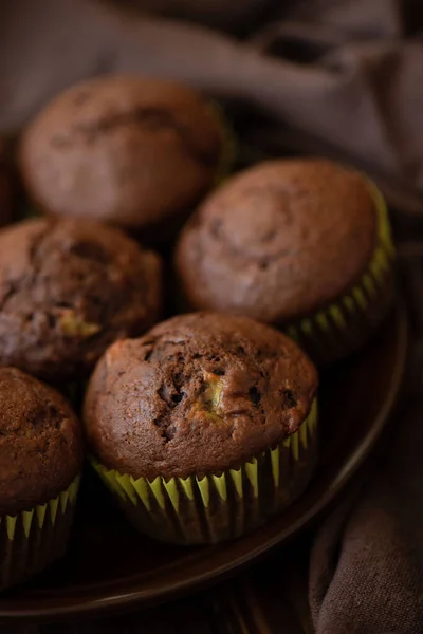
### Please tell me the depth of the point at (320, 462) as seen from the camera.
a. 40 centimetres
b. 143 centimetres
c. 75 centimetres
a. 40 centimetres

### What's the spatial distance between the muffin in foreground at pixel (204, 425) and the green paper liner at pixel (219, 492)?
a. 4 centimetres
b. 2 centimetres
b. 2 centimetres

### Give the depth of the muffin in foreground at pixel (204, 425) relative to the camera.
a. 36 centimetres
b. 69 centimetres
a. 36 centimetres

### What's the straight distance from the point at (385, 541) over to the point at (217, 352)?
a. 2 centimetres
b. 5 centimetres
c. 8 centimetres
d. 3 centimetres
c. 8 centimetres

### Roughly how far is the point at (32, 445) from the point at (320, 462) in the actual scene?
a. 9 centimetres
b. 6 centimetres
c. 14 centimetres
a. 9 centimetres

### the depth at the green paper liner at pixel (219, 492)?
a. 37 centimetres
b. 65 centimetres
a. 37 centimetres

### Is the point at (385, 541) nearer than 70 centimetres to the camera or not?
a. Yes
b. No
a. Yes

